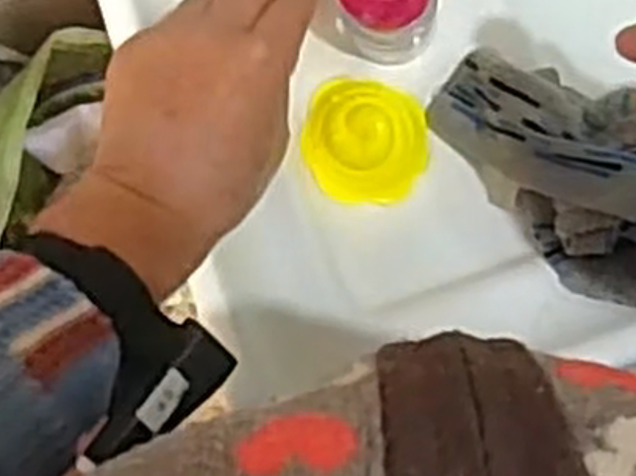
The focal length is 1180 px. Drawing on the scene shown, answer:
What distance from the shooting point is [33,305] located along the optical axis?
0.434 meters

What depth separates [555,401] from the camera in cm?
25.8

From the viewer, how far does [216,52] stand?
0.491m

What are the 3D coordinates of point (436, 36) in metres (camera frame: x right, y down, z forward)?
(0.061, -0.104, 0.599)

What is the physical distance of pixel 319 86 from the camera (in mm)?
597

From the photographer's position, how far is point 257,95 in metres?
0.496

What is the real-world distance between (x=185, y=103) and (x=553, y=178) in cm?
17.1

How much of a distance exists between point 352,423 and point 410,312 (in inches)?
12.74

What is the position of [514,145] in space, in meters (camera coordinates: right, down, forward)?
(0.093, -0.043, 0.547)

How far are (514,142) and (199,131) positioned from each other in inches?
5.97

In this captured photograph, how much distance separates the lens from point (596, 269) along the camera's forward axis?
548mm

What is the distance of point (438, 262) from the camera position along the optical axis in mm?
584

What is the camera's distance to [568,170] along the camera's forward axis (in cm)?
52.7

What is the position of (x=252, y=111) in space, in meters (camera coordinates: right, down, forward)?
(-0.027, -0.053, 0.497)

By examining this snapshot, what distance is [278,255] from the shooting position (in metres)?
0.582
